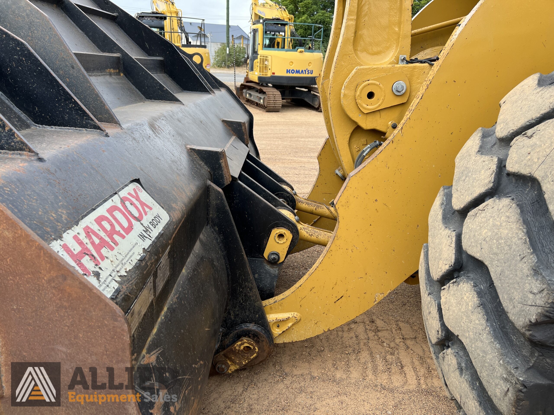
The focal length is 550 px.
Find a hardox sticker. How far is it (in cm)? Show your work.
Pixel: (113, 237)
Edges: (76, 269), (155, 201)
Span in the image = sqrt((155 - 76)**2 + (269 - 201)**2) = 104 px
Physical span ~ 36.0 cm
Distance from the camera = focal length * physical span / span in the image = 550 * 36.0 / 104 = 190.4 cm
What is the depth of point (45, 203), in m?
1.742
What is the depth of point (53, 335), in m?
1.673
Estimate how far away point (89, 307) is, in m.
1.642
